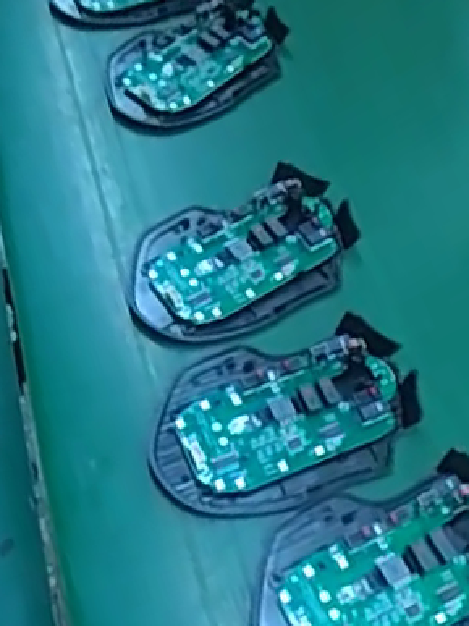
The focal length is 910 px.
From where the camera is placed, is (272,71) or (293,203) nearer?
(293,203)

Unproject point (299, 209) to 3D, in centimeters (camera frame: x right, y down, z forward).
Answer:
(3.3, -5.2, 45.1)

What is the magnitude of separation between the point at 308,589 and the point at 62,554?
0.328 feet

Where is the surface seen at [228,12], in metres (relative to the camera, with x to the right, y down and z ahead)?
(-0.003, -0.179, 0.530)

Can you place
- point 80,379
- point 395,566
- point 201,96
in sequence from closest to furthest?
point 395,566, point 80,379, point 201,96

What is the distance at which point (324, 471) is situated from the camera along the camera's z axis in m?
0.39

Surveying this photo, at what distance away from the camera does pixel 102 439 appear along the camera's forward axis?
39.4 cm

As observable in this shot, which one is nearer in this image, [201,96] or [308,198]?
[308,198]

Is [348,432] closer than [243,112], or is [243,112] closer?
[348,432]

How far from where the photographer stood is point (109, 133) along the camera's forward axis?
1.615 ft

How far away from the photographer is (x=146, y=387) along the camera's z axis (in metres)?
0.41

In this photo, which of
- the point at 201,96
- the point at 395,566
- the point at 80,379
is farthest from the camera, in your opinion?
the point at 201,96

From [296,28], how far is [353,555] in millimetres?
329

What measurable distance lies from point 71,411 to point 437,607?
0.17 m

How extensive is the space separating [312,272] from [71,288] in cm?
11.7

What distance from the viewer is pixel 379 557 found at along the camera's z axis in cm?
36.3

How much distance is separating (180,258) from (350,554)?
15.6 centimetres

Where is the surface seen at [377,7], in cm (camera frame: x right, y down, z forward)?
(10.3, -21.9, 63.9)

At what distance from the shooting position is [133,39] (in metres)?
0.53

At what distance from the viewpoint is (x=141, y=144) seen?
491 millimetres

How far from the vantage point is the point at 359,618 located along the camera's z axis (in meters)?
0.35

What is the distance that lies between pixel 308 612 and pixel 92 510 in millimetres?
96

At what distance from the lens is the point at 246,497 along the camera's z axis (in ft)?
1.24
